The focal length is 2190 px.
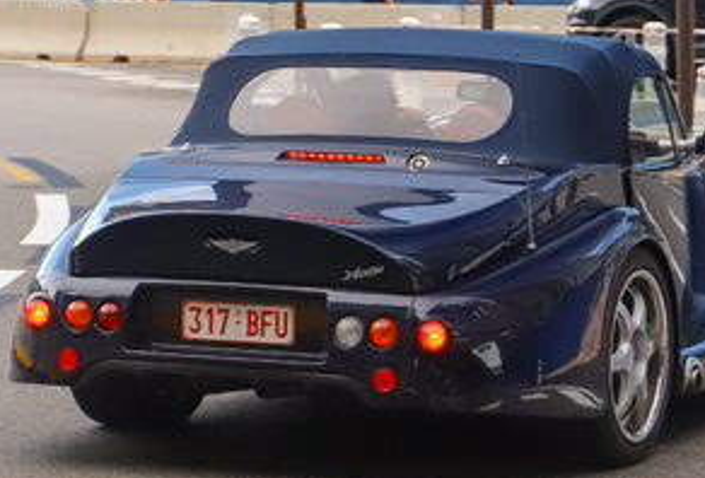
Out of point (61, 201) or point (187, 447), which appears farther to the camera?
point (61, 201)

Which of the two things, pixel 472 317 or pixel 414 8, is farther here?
pixel 414 8

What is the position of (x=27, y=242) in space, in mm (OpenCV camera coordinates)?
(-1749, 19, 11955)

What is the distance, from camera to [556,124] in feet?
22.3

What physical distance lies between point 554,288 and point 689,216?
1.44 meters

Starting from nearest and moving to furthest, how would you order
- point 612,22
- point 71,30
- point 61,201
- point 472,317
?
1. point 472,317
2. point 61,201
3. point 612,22
4. point 71,30

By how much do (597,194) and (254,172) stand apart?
3.49ft

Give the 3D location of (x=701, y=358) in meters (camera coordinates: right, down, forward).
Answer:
(1.13, 0.39, 7.05)

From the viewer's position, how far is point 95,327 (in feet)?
20.8

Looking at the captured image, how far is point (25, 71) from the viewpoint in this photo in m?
26.3

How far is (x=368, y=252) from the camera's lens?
19.8 ft

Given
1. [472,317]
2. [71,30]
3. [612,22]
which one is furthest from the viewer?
[71,30]

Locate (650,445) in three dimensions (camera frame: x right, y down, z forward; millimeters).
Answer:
(914, 634, 6700)

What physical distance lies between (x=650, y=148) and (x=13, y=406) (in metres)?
2.33

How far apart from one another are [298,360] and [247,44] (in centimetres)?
159

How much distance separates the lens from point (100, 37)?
28.9m

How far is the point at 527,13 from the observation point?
2760 centimetres

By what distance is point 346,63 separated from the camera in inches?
277

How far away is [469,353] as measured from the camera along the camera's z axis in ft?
19.7

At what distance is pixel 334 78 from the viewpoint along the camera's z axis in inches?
276

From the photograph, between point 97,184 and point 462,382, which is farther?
point 97,184

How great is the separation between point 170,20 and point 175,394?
71.6 ft

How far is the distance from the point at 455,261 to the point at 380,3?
25.9m
